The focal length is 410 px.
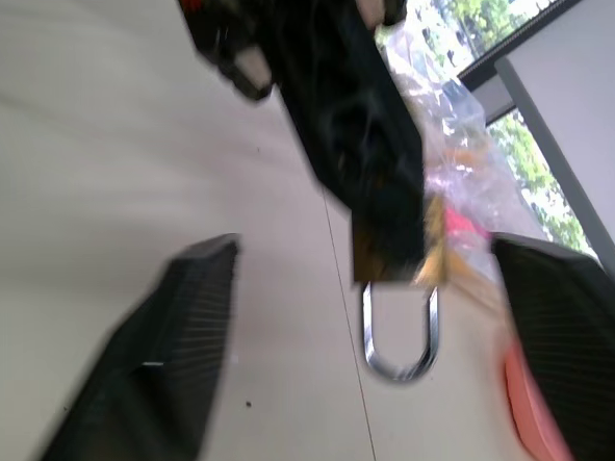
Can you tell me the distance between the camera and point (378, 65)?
90mm

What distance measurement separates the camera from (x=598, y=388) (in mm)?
66

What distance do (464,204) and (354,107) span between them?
0.414 metres

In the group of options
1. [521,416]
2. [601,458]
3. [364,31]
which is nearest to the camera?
[601,458]

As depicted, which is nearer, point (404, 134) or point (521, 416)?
point (404, 134)

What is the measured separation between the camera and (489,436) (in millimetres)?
340

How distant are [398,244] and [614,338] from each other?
0.044 meters

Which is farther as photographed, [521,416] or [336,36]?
[521,416]

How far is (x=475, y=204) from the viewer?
475 millimetres

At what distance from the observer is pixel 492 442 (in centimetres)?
34.0

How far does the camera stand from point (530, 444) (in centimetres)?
35.8

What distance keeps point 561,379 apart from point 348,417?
0.659 ft

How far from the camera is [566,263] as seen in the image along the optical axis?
0.249ft

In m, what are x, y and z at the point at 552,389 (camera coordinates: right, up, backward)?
(0.045, -0.029, -0.076)

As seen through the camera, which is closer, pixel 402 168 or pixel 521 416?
pixel 402 168

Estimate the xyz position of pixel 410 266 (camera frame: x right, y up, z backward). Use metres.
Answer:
(0.024, -0.008, -0.096)

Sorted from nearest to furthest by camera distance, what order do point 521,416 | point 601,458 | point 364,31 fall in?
1. point 601,458
2. point 364,31
3. point 521,416

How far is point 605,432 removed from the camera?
0.215ft

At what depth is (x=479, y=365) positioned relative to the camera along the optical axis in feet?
1.236

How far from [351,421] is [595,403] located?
207 millimetres

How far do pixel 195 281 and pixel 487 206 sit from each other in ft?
1.538

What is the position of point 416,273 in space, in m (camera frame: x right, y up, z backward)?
(0.025, -0.010, -0.096)
